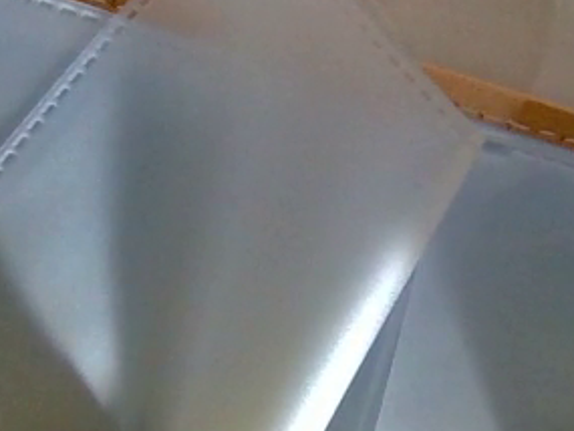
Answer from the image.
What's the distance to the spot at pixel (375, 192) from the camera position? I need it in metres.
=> 0.08
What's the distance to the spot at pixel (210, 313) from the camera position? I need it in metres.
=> 0.08
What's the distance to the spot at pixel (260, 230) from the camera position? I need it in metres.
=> 0.08
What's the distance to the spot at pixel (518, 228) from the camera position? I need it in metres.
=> 0.08
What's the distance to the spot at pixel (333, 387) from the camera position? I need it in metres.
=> 0.08
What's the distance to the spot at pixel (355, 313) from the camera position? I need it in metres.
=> 0.08
